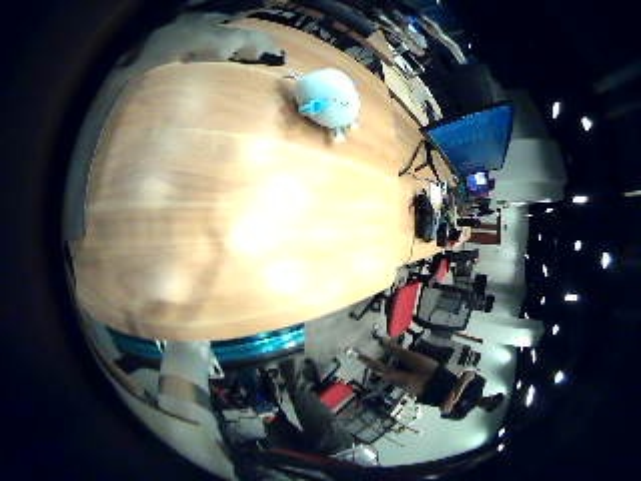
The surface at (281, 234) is 0 millimetres above the tabletop.
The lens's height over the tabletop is 233 millimetres.
